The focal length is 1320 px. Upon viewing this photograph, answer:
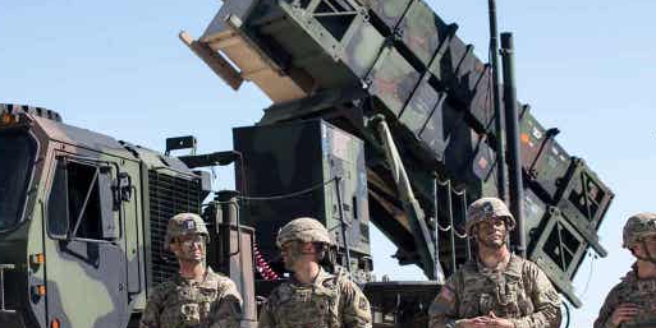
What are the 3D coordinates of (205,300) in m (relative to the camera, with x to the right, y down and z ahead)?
(-0.61, 0.67, 6.51)

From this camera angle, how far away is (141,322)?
6.59 m

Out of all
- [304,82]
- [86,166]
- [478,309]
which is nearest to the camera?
[478,309]

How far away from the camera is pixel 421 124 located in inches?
450

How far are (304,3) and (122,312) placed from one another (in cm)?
412

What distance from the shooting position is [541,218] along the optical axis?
12.2 metres

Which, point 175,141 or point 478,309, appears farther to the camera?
point 175,141

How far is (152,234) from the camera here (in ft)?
26.1

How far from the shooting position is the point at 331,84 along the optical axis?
1125 cm

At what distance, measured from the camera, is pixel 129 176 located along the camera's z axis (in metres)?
7.63

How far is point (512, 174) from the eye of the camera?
38.6 feet

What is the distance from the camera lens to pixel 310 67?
11128 mm

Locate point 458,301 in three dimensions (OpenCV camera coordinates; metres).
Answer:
(0.60, 0.64, 6.11)

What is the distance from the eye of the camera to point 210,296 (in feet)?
21.4

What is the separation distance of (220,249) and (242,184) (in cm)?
177

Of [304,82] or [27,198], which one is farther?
[304,82]

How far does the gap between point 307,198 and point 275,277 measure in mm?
841

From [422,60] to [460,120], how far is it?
0.71 m

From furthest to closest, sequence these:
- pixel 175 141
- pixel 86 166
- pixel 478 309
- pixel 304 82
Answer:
pixel 304 82
pixel 175 141
pixel 86 166
pixel 478 309

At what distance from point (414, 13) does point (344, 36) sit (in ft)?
3.02

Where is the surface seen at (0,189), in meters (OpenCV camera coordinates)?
(-1.74, 0.14, 7.02)

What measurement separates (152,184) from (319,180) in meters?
2.25

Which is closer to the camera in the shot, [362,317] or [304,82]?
[362,317]
